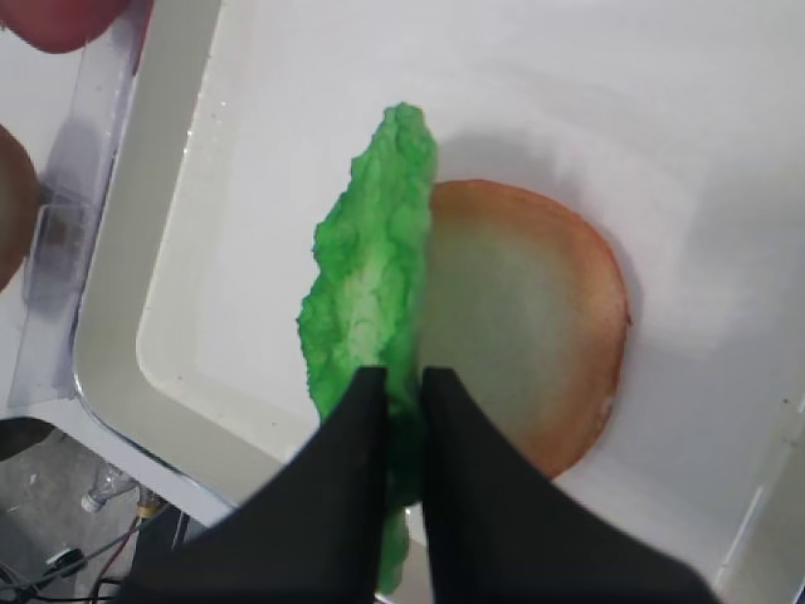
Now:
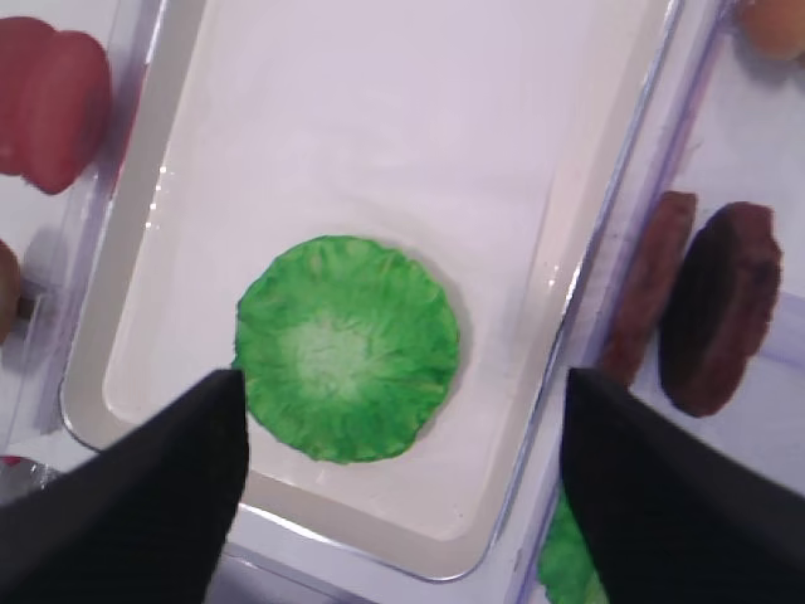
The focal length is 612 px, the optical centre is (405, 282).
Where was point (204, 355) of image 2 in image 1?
[263, 312]
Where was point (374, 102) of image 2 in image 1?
out of view
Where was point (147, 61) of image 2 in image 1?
out of view
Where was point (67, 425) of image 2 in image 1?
[79, 392]
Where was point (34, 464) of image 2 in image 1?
[59, 433]
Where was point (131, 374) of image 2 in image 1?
[169, 329]
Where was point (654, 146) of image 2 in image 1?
out of view
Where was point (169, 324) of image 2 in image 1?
[219, 262]
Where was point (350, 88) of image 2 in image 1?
out of view
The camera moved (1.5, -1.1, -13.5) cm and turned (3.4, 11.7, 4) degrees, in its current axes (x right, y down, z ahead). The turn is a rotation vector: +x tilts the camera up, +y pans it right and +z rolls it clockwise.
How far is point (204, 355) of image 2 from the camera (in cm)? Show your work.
In image 1: (263, 312)
Lens distortion: small
Corrected for the turn = (263, 312) rotated by (-3.4, -11.7, -4) degrees = (126, 367)
Shift in x = 126 - 204 = -78 px
Pixels from centre = 126 - 405 = -279 px
Depth = (focal length * move right - pixels from centre * move ahead) / shift = (612 * 1.5 - (-279) * (-13.5)) / (-78) = (918 - 3766.5) / (-78) = -2848.5 / (-78) = 36.5 cm
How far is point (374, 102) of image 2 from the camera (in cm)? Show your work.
In image 1: out of view, so can't triangulate
Estimated depth ≈ 33.3 cm
